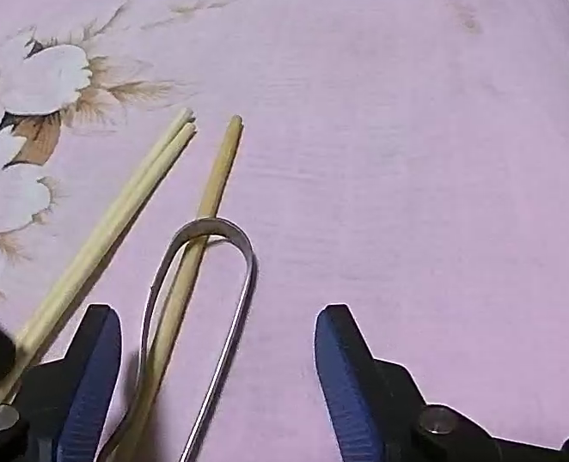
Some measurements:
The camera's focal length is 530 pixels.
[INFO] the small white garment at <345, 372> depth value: no small white garment in this image
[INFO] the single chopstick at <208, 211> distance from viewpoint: 16 cm
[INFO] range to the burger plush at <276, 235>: not visible
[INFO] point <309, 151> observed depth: 18 cm
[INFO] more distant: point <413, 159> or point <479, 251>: point <413, 159>
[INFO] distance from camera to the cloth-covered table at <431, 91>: 19 cm
